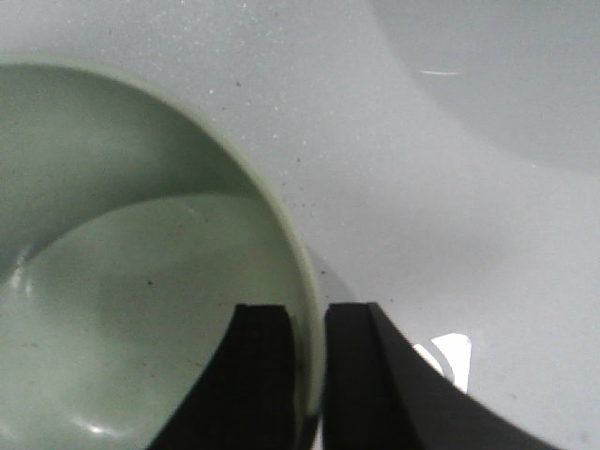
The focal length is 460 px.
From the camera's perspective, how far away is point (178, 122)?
14.0 centimetres

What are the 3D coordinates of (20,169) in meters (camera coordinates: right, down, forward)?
(-0.081, -0.013, 0.136)

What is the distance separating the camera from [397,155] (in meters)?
0.16

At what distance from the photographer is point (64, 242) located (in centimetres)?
15.8

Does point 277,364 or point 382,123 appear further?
point 382,123

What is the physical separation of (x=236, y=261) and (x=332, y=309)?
5.5cm

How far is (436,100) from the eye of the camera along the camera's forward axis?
155mm

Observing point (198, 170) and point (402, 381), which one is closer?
point (402, 381)

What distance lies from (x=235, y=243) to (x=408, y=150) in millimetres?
66

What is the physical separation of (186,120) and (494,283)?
11.3cm

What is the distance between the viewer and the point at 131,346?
158mm

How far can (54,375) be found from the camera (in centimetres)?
15.7

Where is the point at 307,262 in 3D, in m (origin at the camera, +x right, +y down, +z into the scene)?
(0.003, 0.017, 0.157)

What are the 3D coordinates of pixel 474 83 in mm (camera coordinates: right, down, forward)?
(59, -43, 154)

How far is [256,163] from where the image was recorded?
6.24 inches

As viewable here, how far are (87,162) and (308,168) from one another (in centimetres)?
7.0

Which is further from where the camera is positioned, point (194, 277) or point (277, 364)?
point (194, 277)

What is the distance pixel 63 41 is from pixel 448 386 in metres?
0.16

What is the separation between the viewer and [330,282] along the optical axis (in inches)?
6.21

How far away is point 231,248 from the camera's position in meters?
0.16

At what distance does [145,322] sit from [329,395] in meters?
0.09
